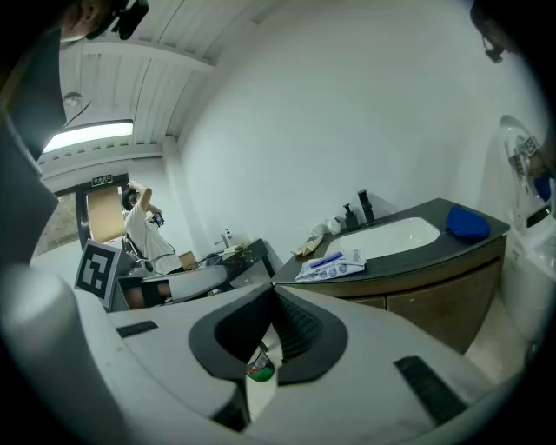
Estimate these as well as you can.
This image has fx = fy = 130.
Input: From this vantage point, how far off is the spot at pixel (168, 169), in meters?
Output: The camera is 1.582 meters from the spot at pixel (168, 169).
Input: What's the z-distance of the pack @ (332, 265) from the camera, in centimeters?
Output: 36.0 centimeters from the camera.
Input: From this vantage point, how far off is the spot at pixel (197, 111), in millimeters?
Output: I'd say 1230 millimeters.
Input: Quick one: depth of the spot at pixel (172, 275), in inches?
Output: Approximately 4.8 inches.
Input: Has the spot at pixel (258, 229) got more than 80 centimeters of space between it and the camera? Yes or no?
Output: Yes
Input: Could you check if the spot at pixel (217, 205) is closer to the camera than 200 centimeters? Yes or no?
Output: Yes
